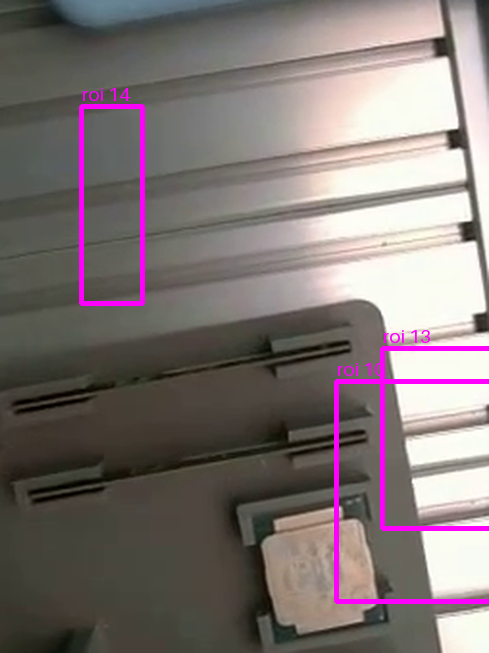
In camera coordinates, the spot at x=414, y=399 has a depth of 32.7 cm.
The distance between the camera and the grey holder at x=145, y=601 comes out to 32.0 cm.
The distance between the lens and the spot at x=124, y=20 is 28.9 cm.
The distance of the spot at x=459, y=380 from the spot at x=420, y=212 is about 7.4 cm.
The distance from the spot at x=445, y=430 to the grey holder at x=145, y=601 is 14.8 cm.
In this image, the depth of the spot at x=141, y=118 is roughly 32.1 cm.
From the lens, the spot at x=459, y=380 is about 32.8 cm away.
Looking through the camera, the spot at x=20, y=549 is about 31.7 cm away.
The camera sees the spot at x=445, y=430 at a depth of 33.0 cm.
